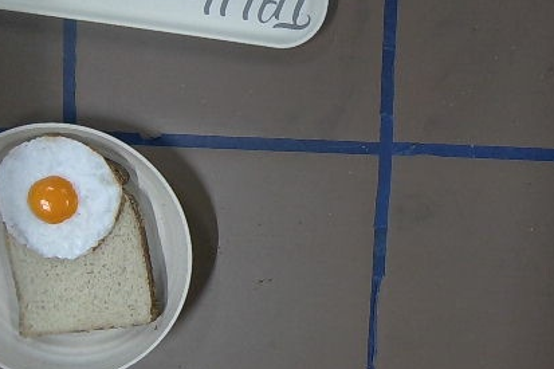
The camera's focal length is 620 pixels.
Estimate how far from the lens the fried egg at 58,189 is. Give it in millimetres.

459 mm.

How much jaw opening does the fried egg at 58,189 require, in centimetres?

9.4 cm.

